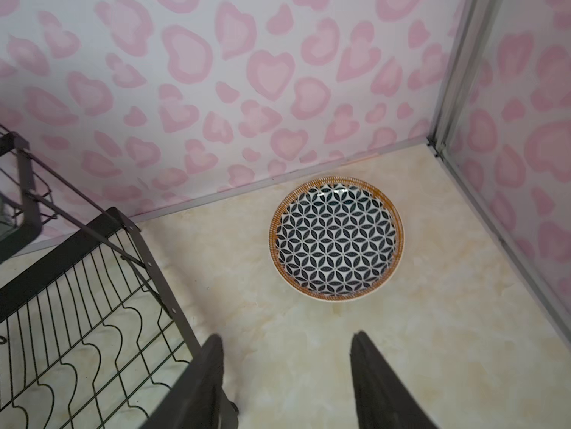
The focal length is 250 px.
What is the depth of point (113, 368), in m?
0.373
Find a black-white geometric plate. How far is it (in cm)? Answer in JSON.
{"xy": [335, 234], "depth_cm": 41.9}
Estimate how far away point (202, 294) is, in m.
0.417
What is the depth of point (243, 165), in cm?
51.6
